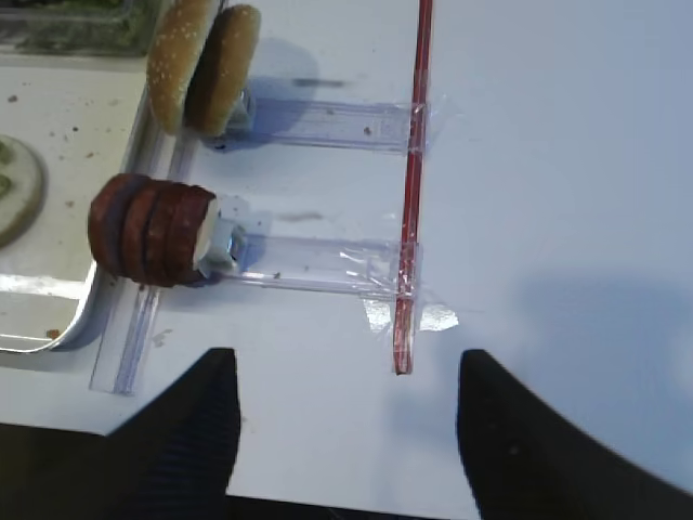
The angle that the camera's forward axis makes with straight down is 19°.
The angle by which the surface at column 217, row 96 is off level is 52°.
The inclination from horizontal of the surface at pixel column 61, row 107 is 0°.
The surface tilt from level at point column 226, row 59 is 28°.
